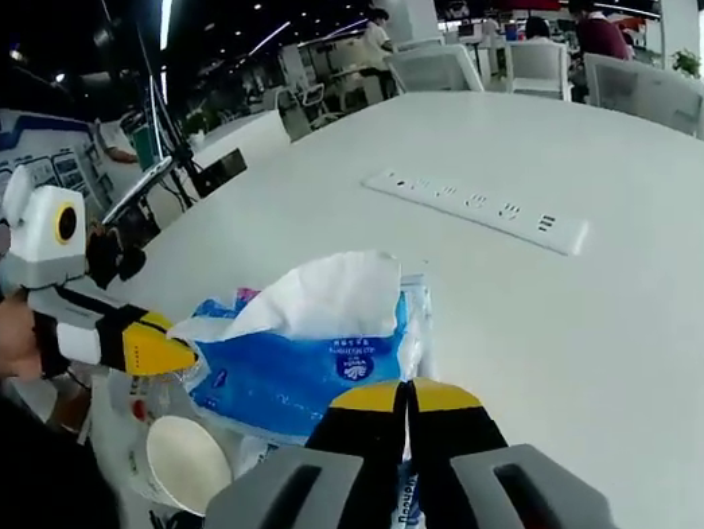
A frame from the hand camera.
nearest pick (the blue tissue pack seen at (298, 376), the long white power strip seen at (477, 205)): the blue tissue pack
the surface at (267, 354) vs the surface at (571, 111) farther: the surface at (571, 111)
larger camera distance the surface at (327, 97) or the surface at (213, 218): the surface at (327, 97)
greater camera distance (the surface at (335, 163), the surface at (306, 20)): the surface at (306, 20)
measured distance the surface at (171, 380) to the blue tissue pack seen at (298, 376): 220 millimeters
